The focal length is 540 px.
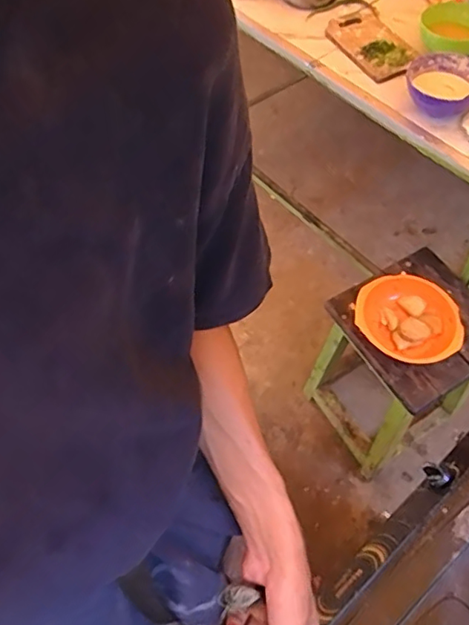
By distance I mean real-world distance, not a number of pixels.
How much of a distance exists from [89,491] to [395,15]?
1.295 m

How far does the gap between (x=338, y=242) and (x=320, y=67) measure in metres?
0.532

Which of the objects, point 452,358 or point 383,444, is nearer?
point 452,358

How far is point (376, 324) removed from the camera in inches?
42.59

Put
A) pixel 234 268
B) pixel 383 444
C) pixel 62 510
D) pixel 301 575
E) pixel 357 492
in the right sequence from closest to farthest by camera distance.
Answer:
pixel 62 510 < pixel 234 268 < pixel 301 575 < pixel 383 444 < pixel 357 492

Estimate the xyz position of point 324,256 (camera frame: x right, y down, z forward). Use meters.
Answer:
(0.303, -0.189, 1.774)

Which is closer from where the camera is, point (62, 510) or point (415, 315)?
point (62, 510)

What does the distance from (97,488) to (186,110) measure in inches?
9.56

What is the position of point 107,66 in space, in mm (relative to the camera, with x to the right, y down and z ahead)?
(-42, -83, 180)

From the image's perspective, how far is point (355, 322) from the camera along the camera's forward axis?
3.491 feet

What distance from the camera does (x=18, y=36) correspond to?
0.536ft

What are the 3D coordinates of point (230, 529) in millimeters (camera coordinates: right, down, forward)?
(-2, 198, 511)

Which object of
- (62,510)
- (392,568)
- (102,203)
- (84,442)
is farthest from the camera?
(392,568)

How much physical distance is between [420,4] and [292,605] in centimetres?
127.6

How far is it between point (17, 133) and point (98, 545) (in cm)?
29.7

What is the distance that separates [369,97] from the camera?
1088 mm

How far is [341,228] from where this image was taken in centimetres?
188.7

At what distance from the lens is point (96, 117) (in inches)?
7.38

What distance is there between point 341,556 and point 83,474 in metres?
1.172

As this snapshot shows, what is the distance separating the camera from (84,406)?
28.3 centimetres

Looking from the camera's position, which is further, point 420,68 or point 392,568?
point 420,68

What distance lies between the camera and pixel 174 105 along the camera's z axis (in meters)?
0.199

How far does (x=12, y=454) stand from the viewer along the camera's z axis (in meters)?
0.281
